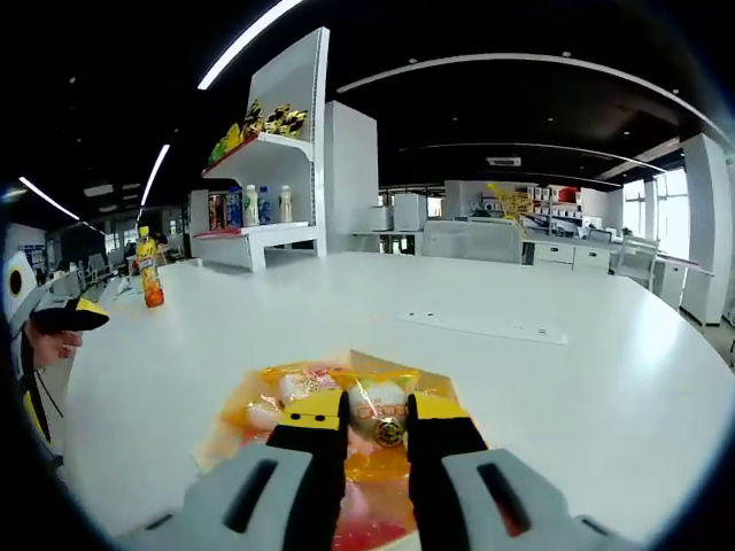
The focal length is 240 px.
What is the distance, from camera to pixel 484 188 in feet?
20.925

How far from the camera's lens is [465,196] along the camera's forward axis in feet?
21.679

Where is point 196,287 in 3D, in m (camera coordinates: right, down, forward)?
(-0.604, 0.038, 0.644)

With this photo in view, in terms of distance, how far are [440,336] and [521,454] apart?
223mm

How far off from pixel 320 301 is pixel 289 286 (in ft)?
0.560

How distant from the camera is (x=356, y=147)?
297.6 cm

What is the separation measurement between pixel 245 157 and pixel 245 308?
32.44 inches

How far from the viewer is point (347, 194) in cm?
290.3

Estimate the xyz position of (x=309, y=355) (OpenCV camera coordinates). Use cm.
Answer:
(-9.1, 10.5, 30.1)

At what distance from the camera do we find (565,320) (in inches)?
13.41

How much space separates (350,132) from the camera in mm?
2846

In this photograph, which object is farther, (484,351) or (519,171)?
(519,171)

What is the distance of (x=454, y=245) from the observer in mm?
997

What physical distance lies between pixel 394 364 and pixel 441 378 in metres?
0.048

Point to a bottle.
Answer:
(149,273)

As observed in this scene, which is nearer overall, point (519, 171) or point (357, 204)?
point (357, 204)

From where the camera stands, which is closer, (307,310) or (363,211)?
(307,310)

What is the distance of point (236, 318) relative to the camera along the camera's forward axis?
0.414 m
